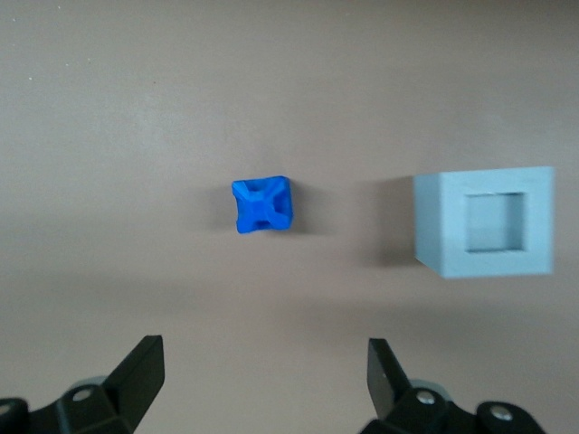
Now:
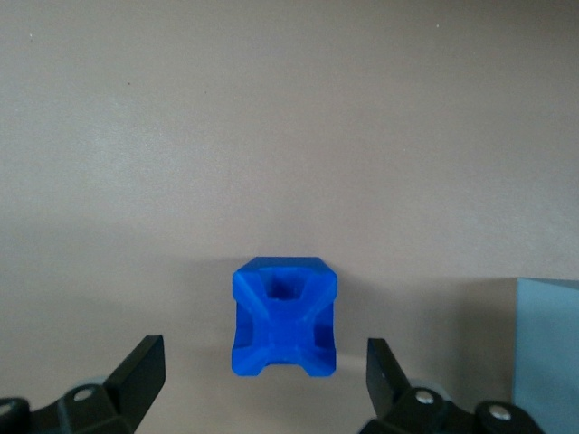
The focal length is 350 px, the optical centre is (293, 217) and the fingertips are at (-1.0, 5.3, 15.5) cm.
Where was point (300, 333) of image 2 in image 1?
[267, 206]
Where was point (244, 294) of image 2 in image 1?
[238, 192]
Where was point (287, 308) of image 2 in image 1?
[258, 195]
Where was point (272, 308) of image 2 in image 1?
[251, 196]
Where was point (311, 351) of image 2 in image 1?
[273, 214]
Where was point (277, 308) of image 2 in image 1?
[254, 195]
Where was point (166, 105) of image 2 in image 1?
[180, 93]
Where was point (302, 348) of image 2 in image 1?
[269, 213]
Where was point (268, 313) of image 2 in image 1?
[249, 198]
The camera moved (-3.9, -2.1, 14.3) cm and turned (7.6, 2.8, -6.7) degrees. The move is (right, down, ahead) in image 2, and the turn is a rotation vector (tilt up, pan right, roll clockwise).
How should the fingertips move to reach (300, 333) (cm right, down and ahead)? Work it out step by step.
Match in image 1: (267, 206)
Lens distortion: small
Corrected for the turn = (267, 206) rotated by (-7.6, -2.8, 6.7) degrees = (248, 249)
Parallax in y = 249 − 333 = -84 px
Pixels from centre = 249 − 217 = 32 px
Depth = (focal length × move down − pixels from centre × move ahead) / parallax = (350 × (-2.1) − 32 × 14.3) / (-84) = (-735 − 457.6) / (-84) = -1192.6 / (-84) = 14.2 cm
Right of the camera = (x − centre x) × depth / focal length = (300 − 293) × 14.2 / 350 = 0.3 cm
Down from the camera = (y − centre y) × depth / focal length = (333 − 217) × 14.2 / 350 = 4.7 cm
From the fingertips = (right, down, depth) − fingertips = (0.3, 4.7, 14.2) − (-1.0, 5.3, 15.5) = (1.3, -0.6, -1.3) cm
Between the fingers? yes
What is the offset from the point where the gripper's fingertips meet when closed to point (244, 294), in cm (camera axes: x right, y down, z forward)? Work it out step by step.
Match in image 1: (238, 192)
Lens distortion: small
Corrected for the turn = (238, 192) rotated by (-7.6, -2.8, 6.7) degrees = (221, 231)
Parallax in y = 231 − 294 = -63 px
Pixels from centre = 231 − 217 = 14 px
Depth = (focal length × move down − pixels from centre × move ahead) / parallax = (350 × (-2.1) − 14 × 14.3) / (-63) = (-735 − 200.2) / (-63) = -935.2 / (-63) = 14.8 cm
Right of the camera = (x − centre x) × depth / focal length = (244 − 293) × 14.8 / 350 = -2.1 cm
Down from the camera = (y − centre y) × depth / focal length = (294 − 217) × 14.8 / 350 = 3.3 cm
From the fingertips = (right, down, depth) − fingertips = (-2.1, 3.3, 14.8) − (-1.0, 5.3, 15.5) = (-1.1, -2.0, -0.7) cm
Between the fingers? no
